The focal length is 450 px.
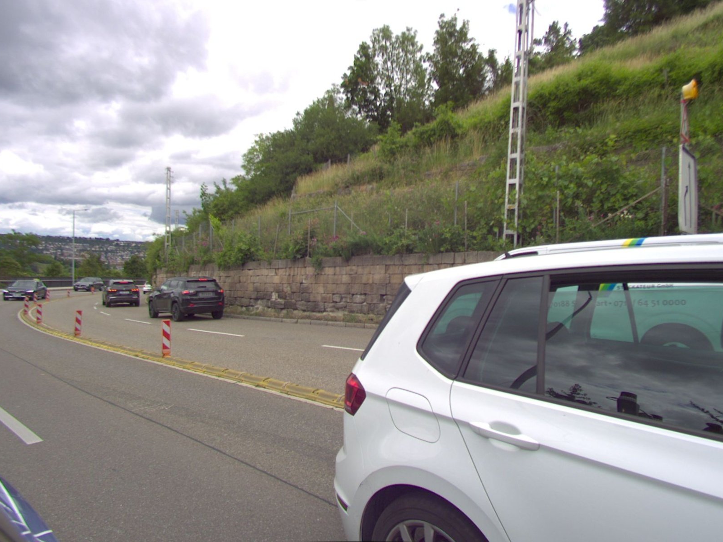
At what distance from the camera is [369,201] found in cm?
1769

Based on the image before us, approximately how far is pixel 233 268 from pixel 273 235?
2.47 metres

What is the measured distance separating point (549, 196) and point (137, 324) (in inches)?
559

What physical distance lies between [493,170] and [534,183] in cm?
123

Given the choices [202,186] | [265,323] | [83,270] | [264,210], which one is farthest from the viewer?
[83,270]

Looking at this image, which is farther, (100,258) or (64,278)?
(100,258)

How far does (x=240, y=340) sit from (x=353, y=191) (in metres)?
10.6

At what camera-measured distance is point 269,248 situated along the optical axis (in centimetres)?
1916

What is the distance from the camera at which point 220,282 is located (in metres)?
16.4

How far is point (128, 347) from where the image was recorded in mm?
10178

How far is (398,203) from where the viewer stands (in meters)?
14.3

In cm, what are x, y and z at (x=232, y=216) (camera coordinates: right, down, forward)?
(-961, -398, 3351)

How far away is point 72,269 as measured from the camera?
61727 mm

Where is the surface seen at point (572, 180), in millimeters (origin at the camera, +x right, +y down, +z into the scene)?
(5257, -2189, 11198)

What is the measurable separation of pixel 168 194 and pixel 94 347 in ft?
79.6

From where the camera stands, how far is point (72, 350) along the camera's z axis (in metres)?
9.68

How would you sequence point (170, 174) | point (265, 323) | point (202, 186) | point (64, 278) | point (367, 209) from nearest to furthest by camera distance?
point (265, 323) < point (367, 209) < point (202, 186) < point (170, 174) < point (64, 278)

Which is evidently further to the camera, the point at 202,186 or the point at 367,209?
the point at 202,186

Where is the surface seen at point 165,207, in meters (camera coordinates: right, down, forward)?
(-13.85, -4.34, 31.92)

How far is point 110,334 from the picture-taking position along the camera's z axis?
13127 millimetres

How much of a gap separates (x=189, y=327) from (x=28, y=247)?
6090cm

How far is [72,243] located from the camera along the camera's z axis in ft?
202

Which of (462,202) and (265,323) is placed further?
(265,323)
